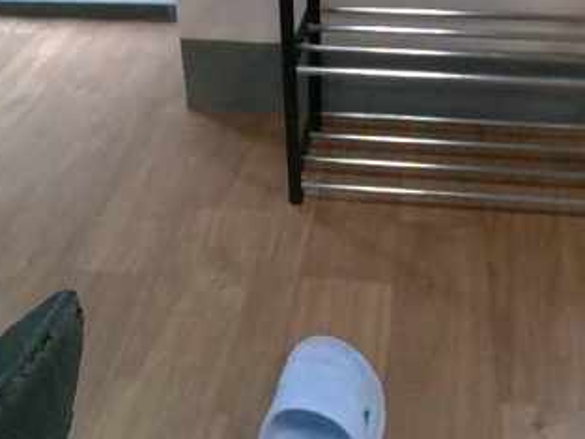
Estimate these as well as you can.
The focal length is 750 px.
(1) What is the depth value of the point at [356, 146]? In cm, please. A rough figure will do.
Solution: Roughly 104 centimeters
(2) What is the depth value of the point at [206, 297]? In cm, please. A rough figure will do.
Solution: Roughly 82 centimeters
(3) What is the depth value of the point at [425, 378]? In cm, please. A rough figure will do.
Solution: Roughly 73 centimeters
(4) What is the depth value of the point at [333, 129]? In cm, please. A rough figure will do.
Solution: Roughly 108 centimeters
